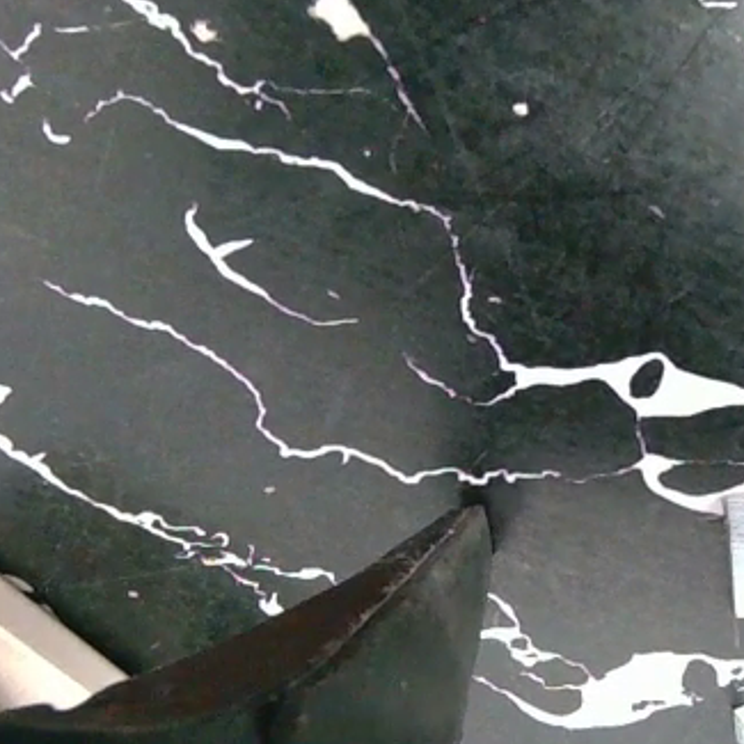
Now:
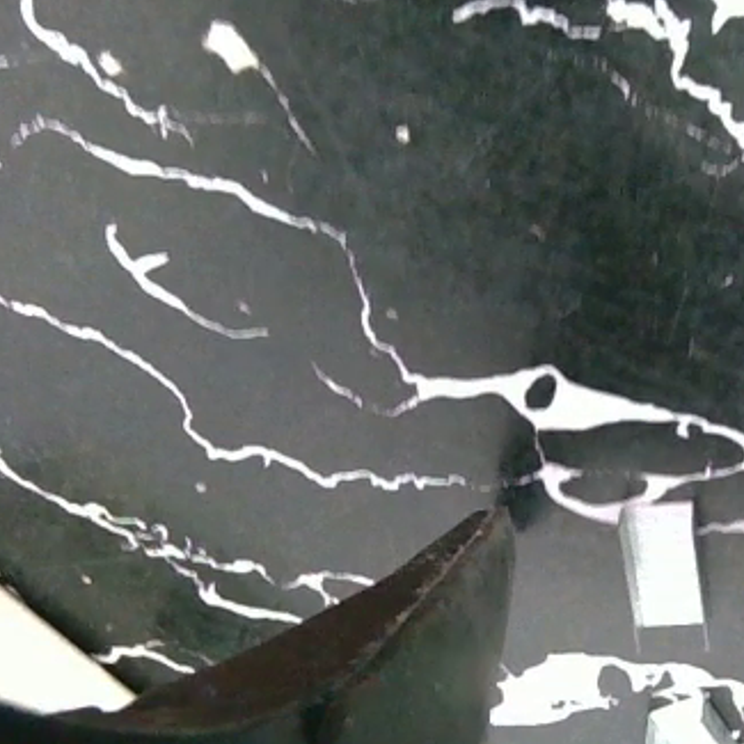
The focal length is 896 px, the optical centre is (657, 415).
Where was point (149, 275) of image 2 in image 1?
[230, 261]
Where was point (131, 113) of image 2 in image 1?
[224, 84]
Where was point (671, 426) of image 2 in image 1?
out of view
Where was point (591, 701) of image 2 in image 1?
[674, 699]
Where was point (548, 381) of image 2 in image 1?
[655, 366]
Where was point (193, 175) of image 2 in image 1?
[287, 151]
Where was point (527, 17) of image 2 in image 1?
out of view
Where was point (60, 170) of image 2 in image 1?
[138, 147]
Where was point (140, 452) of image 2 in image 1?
[205, 452]
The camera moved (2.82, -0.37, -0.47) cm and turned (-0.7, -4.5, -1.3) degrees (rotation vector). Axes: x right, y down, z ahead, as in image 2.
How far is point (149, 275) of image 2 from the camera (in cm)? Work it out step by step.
In image 1: (230, 261)
Lens distortion: small
With the camera's turn undone = (230, 261) rotated by (0.7, 4.5, 1.3) degrees = (316, 246)
Shift in x = 316 - 149 = 167 px
Pixels from centre = 316 - 657 = -341 px
Depth = (focal length * move right - pixels from centre * move ahead) / shift = (896 * 2.82 - (-341) * (-0.47)) / 167 = (2526.72 - 160.27) / 167 = 2366.45 / 167 = 14.2 cm
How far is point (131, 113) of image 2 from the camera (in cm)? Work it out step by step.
In image 1: (224, 84)
Lens distortion: too large to triangulate
Depth ~ 12.8 cm
